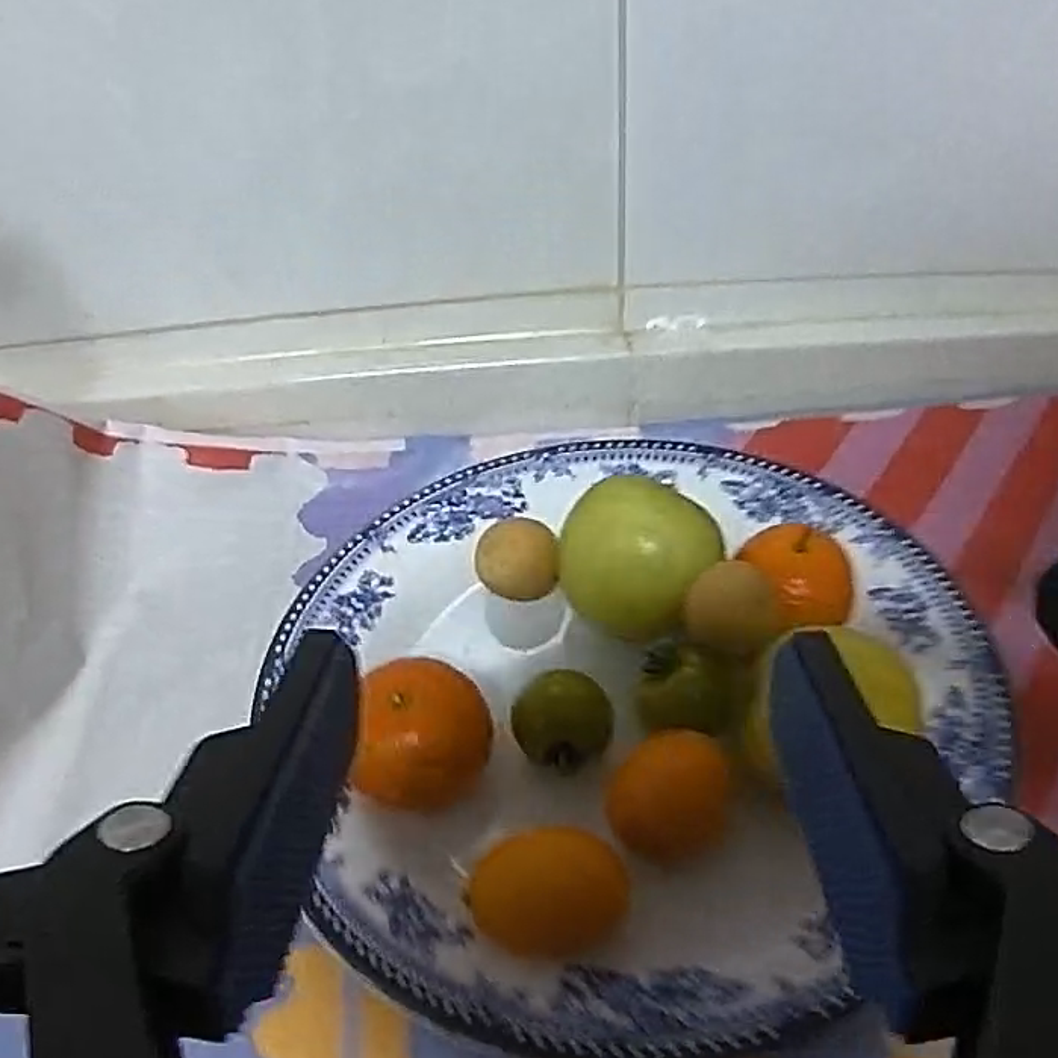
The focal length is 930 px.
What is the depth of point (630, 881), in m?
0.200
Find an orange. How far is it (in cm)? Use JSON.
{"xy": [421, 730], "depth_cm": 22.2}
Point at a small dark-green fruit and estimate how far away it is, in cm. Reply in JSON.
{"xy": [562, 715], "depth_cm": 23.9}
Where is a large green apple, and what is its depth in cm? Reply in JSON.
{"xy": [641, 553], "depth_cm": 25.8}
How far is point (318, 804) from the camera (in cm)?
9.6
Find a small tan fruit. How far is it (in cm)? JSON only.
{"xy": [516, 556], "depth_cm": 28.5}
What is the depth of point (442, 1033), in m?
0.175
